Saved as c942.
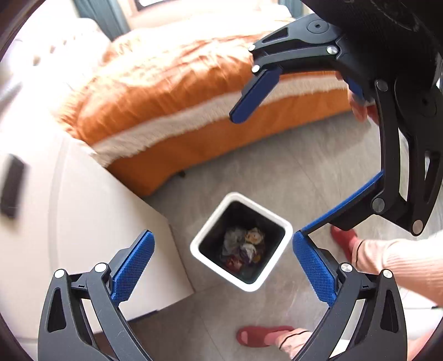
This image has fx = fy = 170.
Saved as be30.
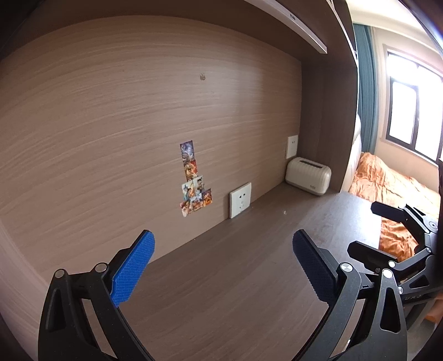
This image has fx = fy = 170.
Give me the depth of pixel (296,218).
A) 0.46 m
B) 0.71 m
A) 0.46 m

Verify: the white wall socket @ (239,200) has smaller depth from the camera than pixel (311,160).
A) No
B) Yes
B) Yes

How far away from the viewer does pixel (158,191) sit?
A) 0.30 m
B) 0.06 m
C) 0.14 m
A) 0.30 m

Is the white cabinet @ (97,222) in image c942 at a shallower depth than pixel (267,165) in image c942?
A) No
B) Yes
B) Yes

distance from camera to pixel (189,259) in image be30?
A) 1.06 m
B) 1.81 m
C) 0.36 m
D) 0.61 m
C) 0.36 m

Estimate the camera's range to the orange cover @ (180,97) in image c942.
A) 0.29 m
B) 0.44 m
B) 0.44 m

